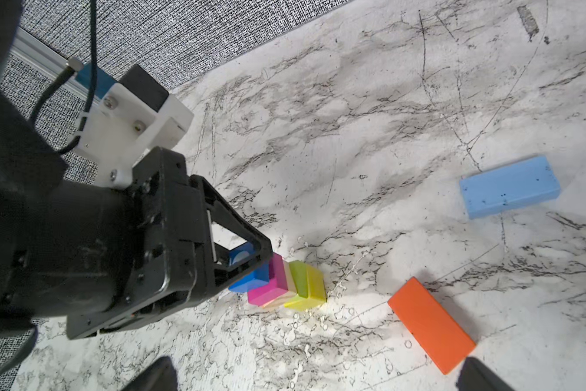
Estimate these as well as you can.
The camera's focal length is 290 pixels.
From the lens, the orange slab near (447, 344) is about 20.2 cm away.
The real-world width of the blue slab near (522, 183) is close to 3.2 cm.
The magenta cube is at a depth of 22.1 cm.
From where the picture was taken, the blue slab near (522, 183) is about 21.5 cm away.
